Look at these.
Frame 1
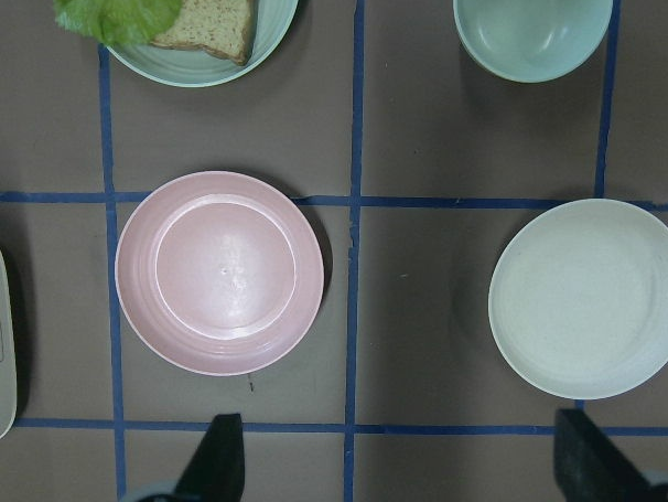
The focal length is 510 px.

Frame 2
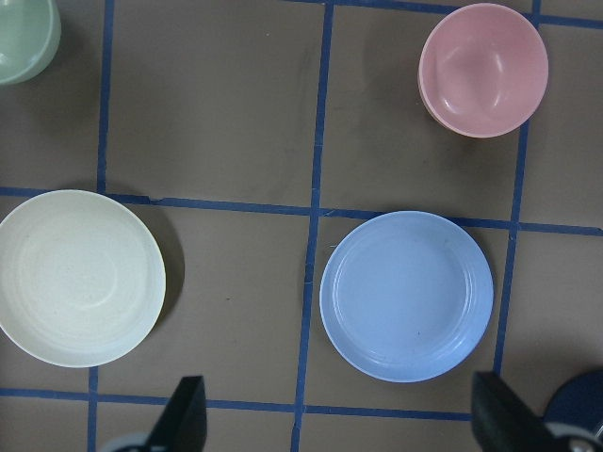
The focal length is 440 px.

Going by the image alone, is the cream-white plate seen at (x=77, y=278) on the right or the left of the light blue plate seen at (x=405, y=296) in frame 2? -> left
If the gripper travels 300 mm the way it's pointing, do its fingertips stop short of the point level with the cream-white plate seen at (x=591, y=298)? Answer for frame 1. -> yes
